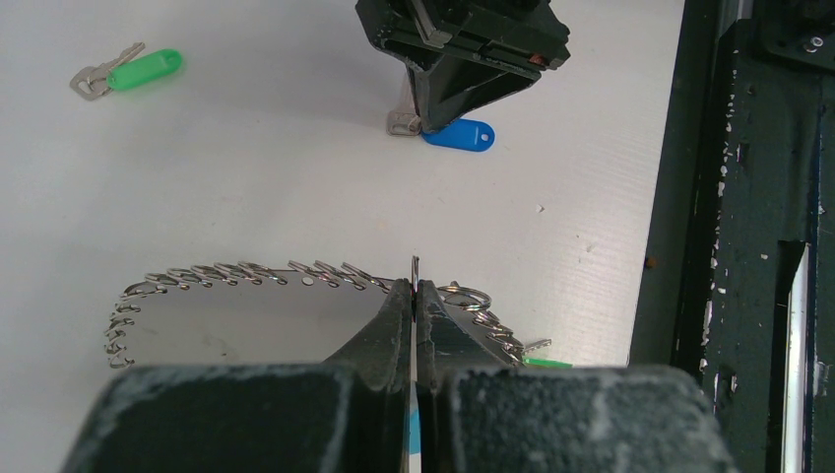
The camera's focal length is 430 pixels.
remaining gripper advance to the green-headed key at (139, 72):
0.18 metres
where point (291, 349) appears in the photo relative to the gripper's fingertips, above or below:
below
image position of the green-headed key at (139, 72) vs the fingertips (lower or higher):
higher
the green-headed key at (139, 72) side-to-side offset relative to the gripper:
0.18 metres to the left
